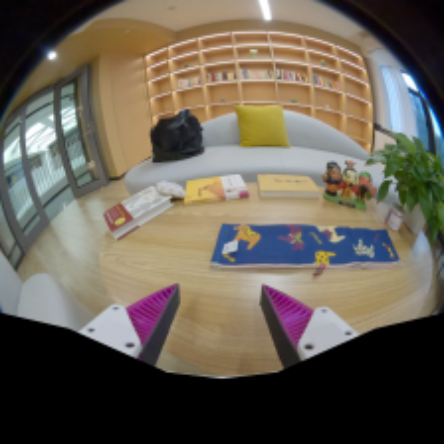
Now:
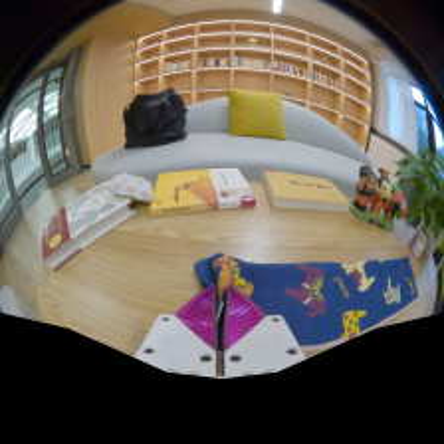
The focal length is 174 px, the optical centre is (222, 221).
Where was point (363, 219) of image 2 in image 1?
[333, 201]
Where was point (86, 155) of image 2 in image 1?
[111, 168]
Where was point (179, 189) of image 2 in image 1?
[201, 189]
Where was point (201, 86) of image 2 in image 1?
[213, 99]
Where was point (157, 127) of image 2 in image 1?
[180, 145]
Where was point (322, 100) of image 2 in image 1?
[325, 102]
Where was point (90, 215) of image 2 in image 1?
[145, 205]
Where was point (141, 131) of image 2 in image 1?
[167, 148]
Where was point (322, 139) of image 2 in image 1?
[322, 142]
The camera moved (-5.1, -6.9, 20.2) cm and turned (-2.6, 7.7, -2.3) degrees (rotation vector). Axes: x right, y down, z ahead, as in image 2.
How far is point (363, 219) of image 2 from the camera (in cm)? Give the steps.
Same point in image 1: (333, 201)
Lens distortion: too large to triangulate
Depth by eye ≈ 32.1 cm
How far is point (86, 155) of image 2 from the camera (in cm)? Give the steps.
Same point in image 1: (111, 168)
Lens distortion: too large to triangulate
Depth by eye ≈ 160.9 cm
